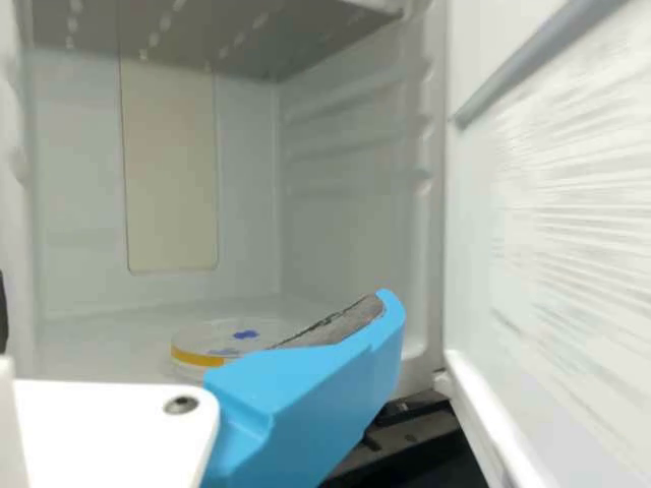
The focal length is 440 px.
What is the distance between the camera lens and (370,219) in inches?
16.15

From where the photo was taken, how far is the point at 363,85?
1.333ft

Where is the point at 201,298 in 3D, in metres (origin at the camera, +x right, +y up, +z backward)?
(-0.146, -0.063, -0.509)

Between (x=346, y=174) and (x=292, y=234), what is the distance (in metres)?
0.124

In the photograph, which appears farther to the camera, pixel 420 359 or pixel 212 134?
pixel 212 134

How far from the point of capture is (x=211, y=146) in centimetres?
49.5

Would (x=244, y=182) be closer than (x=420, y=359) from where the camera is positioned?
No

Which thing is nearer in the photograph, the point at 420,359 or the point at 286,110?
the point at 420,359

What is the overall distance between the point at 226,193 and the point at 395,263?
0.761 ft

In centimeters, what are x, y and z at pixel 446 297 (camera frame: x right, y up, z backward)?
(9.4, -4.3, -35.9)

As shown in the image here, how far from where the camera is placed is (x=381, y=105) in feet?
1.280

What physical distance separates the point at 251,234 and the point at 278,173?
0.265 feet

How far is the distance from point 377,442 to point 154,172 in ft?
1.121

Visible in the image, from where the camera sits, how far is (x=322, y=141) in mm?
467

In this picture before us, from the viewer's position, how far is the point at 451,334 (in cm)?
35.1

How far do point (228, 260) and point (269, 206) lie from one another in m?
0.082

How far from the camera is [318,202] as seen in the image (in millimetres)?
481

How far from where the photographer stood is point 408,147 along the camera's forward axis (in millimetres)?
366

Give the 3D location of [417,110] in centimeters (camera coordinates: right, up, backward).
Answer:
(7.0, 10.7, -35.5)

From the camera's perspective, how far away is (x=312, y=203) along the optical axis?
49.0 centimetres

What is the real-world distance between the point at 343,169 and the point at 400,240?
10.7 centimetres
